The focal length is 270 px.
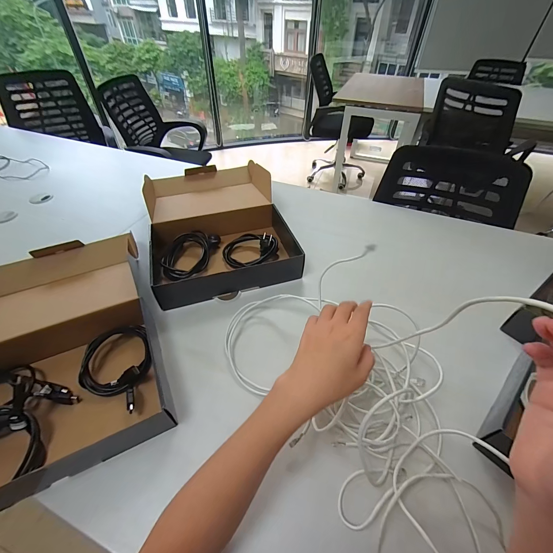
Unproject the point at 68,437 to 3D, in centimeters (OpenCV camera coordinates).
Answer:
(-33.0, 25.5, 43.3)

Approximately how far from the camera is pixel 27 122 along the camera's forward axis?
58.55 inches

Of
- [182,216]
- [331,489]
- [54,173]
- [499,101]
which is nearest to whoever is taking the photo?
[331,489]

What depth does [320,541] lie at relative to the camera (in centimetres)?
37.2

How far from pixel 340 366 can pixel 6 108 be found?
2157 mm

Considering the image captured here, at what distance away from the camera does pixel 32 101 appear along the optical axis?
151.6cm

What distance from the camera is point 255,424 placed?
11.56 inches

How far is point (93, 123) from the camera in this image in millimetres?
1668

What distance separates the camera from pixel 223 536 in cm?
29.1

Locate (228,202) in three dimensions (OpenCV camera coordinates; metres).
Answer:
(-0.150, -0.230, 0.847)

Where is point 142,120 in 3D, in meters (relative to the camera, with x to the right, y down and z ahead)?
(-0.874, -1.019, 1.786)

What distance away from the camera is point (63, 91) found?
156.1 centimetres

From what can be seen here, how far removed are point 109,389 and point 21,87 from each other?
187.7cm

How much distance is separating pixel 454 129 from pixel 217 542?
6.698ft

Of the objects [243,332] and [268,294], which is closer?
[243,332]

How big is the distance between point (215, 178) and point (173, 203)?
21.0cm

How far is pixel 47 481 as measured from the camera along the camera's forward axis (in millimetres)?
389

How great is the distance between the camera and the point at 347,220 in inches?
34.47

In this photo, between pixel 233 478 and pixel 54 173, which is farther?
pixel 54 173

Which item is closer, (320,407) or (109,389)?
(320,407)

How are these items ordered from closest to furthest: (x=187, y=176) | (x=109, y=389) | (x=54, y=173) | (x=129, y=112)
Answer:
(x=109, y=389)
(x=187, y=176)
(x=54, y=173)
(x=129, y=112)

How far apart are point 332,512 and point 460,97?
1.85 m

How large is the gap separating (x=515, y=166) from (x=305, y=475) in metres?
0.99
